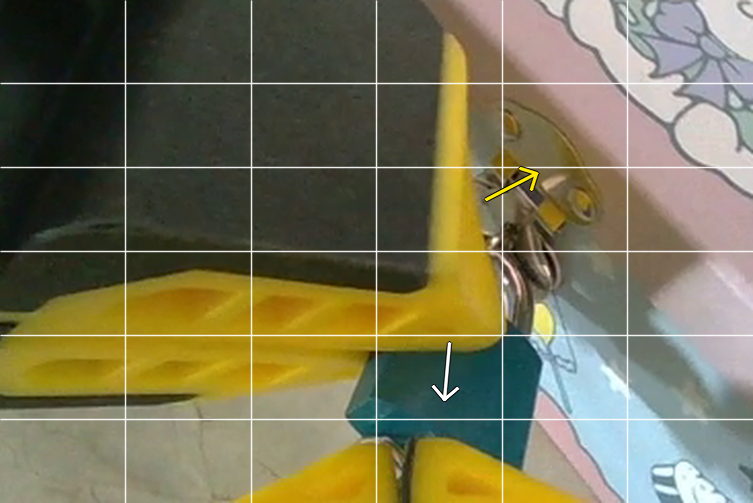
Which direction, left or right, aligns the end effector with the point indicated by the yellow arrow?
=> right
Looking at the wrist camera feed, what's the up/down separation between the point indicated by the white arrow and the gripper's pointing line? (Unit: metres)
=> up: 0.004 m
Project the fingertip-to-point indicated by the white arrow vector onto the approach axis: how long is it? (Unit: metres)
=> around 0.010 m
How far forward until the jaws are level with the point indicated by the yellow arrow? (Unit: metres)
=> around 0.040 m
